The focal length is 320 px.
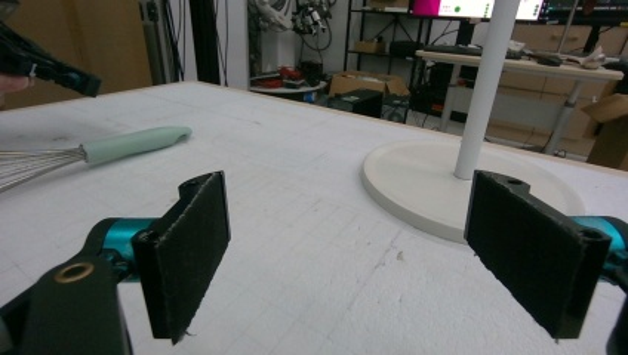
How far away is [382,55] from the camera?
3162 mm

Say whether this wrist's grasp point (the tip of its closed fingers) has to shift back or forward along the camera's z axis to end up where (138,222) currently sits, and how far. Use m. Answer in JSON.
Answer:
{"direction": "back", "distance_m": 0.037}

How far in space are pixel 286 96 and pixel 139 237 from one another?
3012 mm

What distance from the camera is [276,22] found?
308.2cm

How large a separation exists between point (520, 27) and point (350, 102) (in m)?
1.315

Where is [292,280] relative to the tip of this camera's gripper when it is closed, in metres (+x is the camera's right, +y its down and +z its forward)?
(-0.023, 0.061, 0.098)

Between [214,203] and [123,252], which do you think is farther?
[214,203]

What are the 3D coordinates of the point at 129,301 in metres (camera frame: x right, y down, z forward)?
(-0.109, 0.074, 0.190)

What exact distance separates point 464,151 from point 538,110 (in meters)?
1.801

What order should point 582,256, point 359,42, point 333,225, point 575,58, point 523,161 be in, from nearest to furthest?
point 582,256
point 333,225
point 523,161
point 575,58
point 359,42

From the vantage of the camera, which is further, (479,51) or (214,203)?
(479,51)

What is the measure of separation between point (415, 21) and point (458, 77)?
1.476 meters

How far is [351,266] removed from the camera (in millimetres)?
224

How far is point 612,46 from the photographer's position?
195.1 centimetres

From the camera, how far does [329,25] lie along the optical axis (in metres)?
3.428

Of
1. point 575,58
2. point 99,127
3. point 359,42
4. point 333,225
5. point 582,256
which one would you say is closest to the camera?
point 582,256

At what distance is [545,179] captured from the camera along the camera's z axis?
33.2 centimetres

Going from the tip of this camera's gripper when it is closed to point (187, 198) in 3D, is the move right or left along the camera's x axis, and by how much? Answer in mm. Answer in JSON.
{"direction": "left", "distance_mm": 40}

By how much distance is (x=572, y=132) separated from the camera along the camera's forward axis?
2.143m

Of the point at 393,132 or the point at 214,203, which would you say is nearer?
the point at 214,203

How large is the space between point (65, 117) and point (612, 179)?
0.736m

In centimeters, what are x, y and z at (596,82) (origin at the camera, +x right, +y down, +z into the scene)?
(106.3, -35.8, 120.4)

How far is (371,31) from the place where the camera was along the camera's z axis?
10.843 feet

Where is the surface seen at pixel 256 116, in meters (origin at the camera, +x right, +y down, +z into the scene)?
(-0.093, -0.100, 0.527)

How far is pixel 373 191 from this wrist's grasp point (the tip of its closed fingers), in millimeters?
196

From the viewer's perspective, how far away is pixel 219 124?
0.482 metres

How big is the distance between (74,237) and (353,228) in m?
0.212
